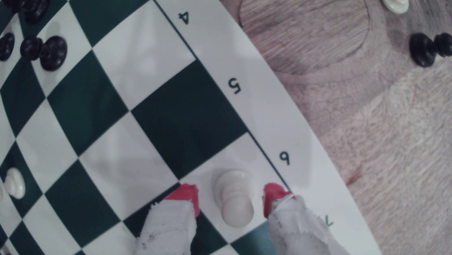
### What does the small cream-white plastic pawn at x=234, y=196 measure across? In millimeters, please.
Roughly 18 millimeters

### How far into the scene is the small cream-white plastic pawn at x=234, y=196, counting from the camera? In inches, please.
Roughly 3.9 inches

